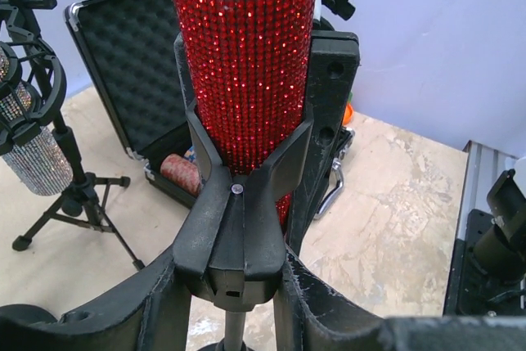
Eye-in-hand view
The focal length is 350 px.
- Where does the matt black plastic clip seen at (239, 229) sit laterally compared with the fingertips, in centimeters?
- Right: 0.4 centimeters
